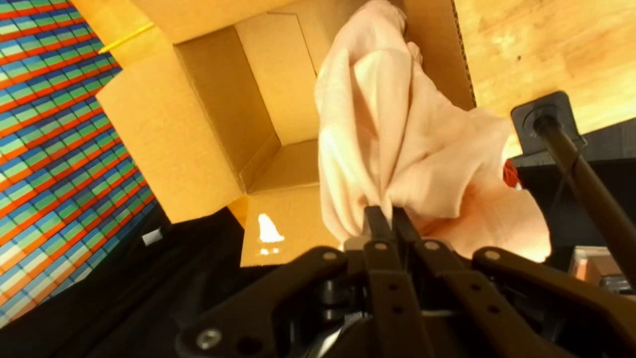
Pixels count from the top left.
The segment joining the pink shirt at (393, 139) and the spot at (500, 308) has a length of 9.6 centimetres.
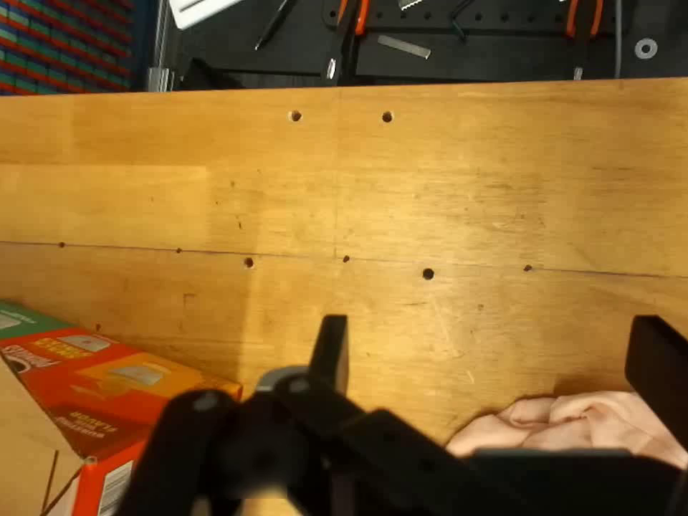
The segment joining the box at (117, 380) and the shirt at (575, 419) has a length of 34.5 centimetres.
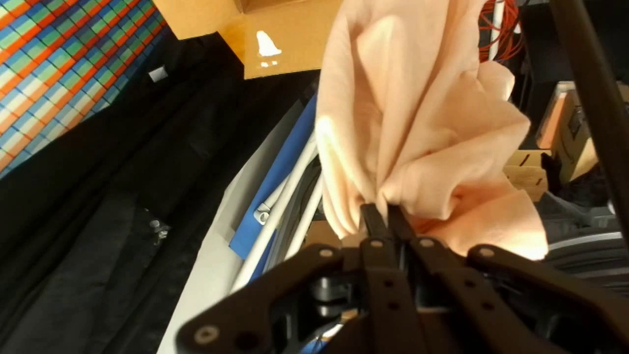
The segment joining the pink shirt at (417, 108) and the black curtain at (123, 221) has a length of 69.1 centimetres.
